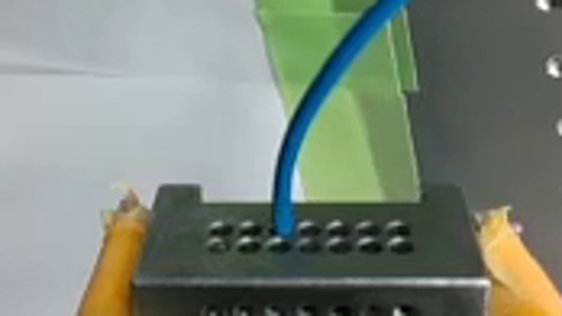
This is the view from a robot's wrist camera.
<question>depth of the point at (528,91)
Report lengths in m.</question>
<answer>Its depth is about 0.254 m.</answer>
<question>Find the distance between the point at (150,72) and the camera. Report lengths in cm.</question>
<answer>Around 31.0 cm.</answer>
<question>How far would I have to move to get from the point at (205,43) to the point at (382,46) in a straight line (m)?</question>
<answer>approx 0.058 m</answer>
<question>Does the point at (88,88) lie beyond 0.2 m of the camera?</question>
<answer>yep</answer>
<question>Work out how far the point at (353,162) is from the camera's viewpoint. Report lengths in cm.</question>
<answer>Its depth is about 29.6 cm.</answer>
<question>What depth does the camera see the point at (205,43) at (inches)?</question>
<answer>Estimated at 11.4 in.</answer>
